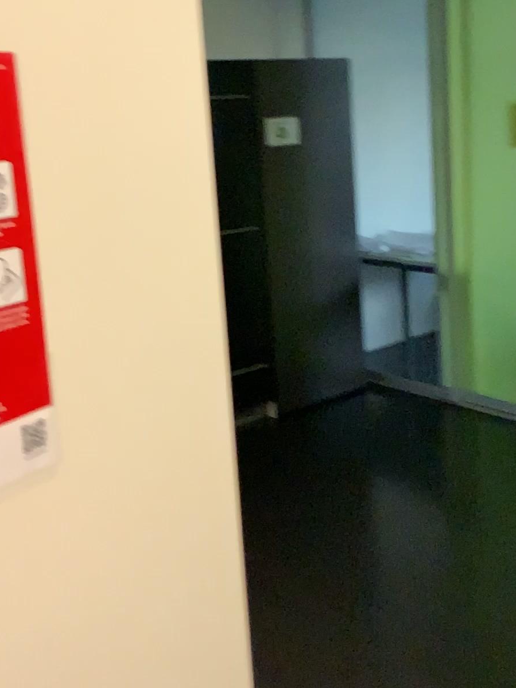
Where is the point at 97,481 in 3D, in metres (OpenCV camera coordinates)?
(-0.18, 0.15, 1.04)

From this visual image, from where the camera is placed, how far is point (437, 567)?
3.29 m

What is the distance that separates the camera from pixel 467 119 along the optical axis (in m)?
4.52

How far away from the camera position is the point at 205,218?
1134 millimetres

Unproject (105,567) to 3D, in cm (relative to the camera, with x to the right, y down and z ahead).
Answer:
(-17, 25, 105)

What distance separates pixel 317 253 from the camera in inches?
189

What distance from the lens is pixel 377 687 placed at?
2.63m

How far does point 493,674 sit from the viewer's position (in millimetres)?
2669

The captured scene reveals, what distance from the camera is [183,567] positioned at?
1.17 meters

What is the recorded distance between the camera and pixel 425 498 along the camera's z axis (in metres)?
3.85

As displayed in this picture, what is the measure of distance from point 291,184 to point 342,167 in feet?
1.28

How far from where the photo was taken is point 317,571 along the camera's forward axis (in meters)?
3.32

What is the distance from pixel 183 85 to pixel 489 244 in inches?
148

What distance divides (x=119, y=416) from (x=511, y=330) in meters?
3.87

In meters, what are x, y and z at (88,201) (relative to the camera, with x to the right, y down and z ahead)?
(-0.18, -0.15, 0.98)
